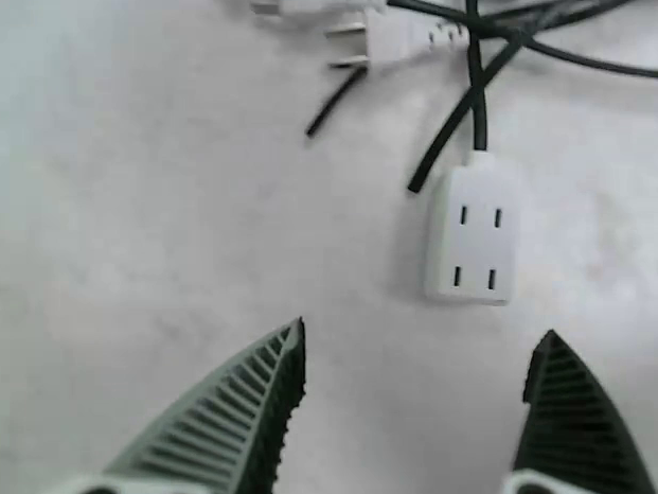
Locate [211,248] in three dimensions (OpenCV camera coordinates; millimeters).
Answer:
(-43, 1, 174)

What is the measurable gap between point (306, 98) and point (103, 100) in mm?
73

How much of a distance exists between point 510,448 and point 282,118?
0.14 m

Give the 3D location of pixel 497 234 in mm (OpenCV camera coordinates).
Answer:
(59, -4, 170)

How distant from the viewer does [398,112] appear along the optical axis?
0.17 meters

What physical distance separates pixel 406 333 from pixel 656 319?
89 millimetres

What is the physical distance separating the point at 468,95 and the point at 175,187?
10.8cm

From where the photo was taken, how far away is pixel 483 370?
17.6 centimetres

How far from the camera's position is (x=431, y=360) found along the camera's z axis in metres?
0.18

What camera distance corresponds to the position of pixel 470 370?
0.18 meters

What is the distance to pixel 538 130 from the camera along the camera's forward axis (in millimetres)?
170

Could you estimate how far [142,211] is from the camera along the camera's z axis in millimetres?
174

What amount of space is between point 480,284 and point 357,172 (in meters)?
0.06

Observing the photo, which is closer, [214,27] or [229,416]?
[229,416]

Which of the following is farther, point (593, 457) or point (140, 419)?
point (140, 419)

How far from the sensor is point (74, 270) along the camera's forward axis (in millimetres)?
177

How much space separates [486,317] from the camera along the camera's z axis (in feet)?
0.57

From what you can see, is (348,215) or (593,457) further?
(348,215)

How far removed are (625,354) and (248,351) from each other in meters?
0.14

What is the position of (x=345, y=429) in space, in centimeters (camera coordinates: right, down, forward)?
(0.6, 6.7, 17.8)

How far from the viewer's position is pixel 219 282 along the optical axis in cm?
17.5
